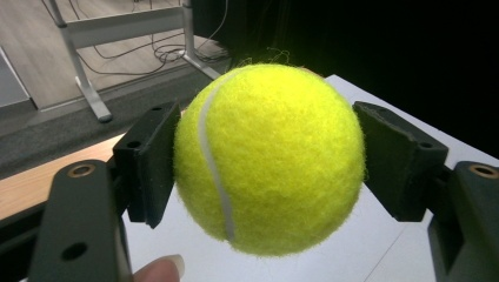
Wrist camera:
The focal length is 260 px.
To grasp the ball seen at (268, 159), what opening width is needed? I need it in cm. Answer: The ball seen at (268, 159): about 6.8cm.
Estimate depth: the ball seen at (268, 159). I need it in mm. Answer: Somewhere near 77mm.
